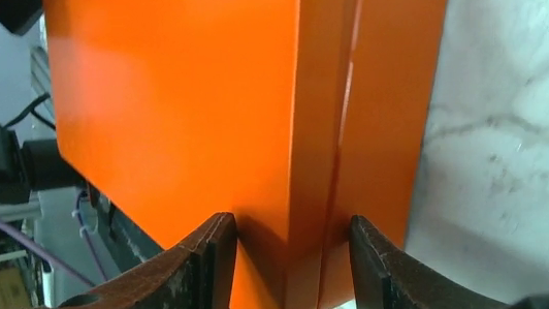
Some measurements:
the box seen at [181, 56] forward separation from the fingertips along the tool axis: 2 in
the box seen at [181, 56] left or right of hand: Left
